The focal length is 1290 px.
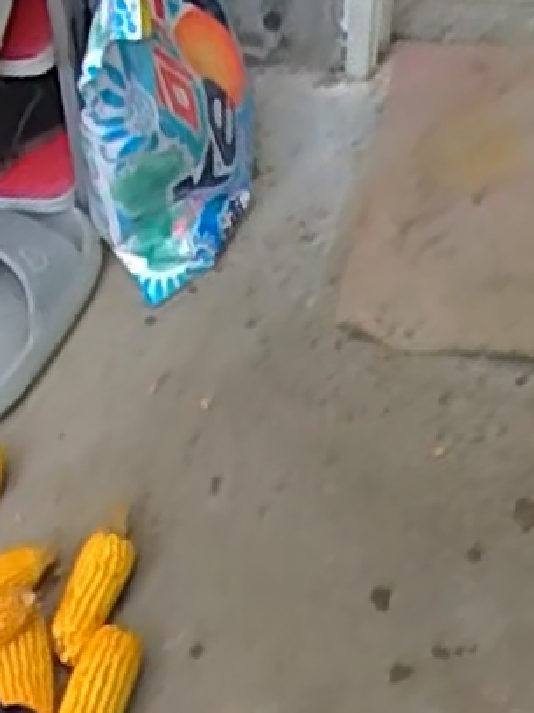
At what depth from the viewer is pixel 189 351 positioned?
1.243 meters

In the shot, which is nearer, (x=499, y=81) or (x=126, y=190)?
(x=126, y=190)

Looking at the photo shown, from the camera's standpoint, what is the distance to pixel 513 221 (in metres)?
1.331

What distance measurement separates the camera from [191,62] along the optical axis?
1.270 meters

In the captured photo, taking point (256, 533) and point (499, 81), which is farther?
point (499, 81)

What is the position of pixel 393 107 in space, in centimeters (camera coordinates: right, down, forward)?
(13.5, -26.6, 140.6)

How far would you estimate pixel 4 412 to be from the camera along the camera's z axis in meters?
1.204

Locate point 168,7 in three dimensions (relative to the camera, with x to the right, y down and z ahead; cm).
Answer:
(-9.3, -32.8, 124.1)

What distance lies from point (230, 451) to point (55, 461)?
162mm

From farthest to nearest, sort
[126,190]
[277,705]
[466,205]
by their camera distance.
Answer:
1. [466,205]
2. [126,190]
3. [277,705]

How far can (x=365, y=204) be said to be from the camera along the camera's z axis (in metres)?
1.332

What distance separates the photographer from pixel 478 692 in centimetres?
106.5

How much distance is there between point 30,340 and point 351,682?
1.470 ft

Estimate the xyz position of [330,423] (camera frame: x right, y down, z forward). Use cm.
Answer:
(6.0, 6.3, 121.8)

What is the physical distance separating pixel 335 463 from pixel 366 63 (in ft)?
1.583

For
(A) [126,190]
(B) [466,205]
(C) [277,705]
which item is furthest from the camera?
(B) [466,205]

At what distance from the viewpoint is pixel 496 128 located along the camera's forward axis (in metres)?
1.402

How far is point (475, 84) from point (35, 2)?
0.507 m

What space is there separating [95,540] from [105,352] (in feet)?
0.681

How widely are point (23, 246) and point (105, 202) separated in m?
0.114

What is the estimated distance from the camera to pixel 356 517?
45.75 inches

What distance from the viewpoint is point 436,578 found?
3.691ft

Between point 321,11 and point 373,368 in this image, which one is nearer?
point 373,368
